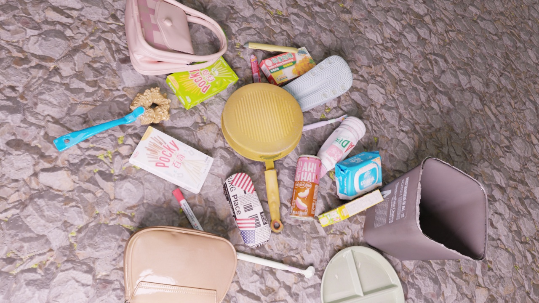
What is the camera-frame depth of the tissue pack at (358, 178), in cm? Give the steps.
Edges: (357, 154), (357, 197)
True size across the line of sight ≈ 10.7 cm
Size in pixels = 197 - 154 = 43 px
Focal length ≈ 390 px
Depth = focal length × true size / size in pixels = 390 × 10.7 / 43 = 97.0 cm
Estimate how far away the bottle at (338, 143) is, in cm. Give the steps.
Edges: (364, 124), (319, 177)
True size across the line of sight ≈ 17.7 cm
Size in pixels = √((364 - 319)² + (177 - 124)²) = 70 px
Depth = focal length × true size / size in pixels = 390 × 17.7 / 70 = 98.6 cm
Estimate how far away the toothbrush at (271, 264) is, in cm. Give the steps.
Edges: (237, 258), (314, 273)
True size across the line of sight ≈ 17.0 cm
Size in pixels = √((314 - 237)² + (273 - 258)²) = 78 px
Depth = focal length × true size / size in pixels = 390 × 17.0 / 78 = 85.0 cm
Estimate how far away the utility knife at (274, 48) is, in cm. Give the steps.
Edges: (243, 45), (298, 51)
True size across the line of sight ≈ 14.9 cm
Size in pixels = √((298 - 243)² + (51 - 45)²) = 55 px
Depth = focal length × true size / size in pixels = 390 × 14.9 / 55 = 105.7 cm
